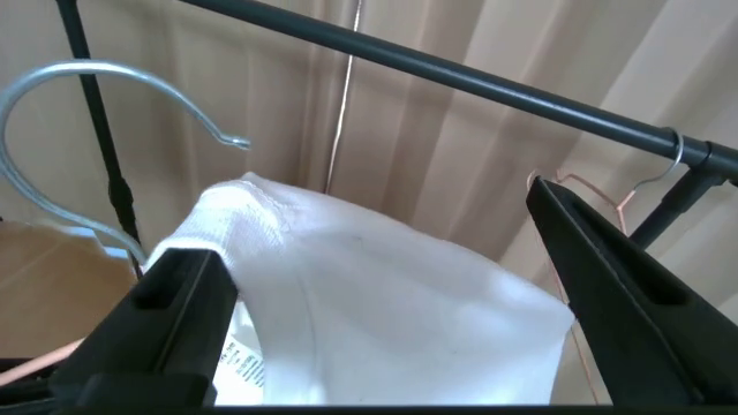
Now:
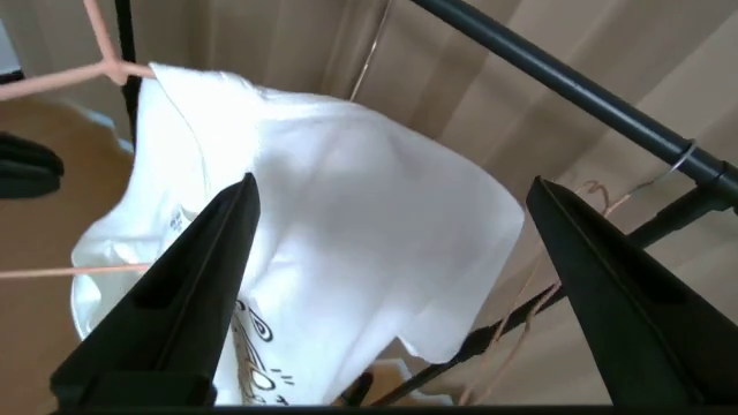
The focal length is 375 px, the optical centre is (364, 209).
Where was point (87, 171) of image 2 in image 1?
[75, 288]
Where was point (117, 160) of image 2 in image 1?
[105, 268]
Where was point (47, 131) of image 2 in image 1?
[27, 258]
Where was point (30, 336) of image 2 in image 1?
out of view
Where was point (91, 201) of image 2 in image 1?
[86, 317]
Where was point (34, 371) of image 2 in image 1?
out of view
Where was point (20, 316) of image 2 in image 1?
out of view
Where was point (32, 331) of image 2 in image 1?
out of view
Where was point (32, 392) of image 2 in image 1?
out of view
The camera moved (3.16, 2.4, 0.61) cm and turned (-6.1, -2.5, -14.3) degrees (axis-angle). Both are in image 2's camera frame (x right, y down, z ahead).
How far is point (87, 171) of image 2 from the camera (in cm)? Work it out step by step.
Match in image 1: (75, 288)
Lens distortion: small
Corrected for the turn = (75, 288) rotated by (6.1, 2.5, 14.3) degrees = (97, 177)
Disparity in x = 97 - 87 = 10 px
Pixels from centre = 97 - 364 = -267 px
Depth = (focal length * move right - pixels from centre * move ahead) / disparity = (375 * 3.16 - (-267) * 0.61) / 10 = (1185 - (-162.87)) / 10 = 1347.87 / 10 = 134.8 cm
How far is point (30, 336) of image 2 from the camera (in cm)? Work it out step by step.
Match in image 1: out of view, so can't triangulate
Depth by eye: about 98.7 cm
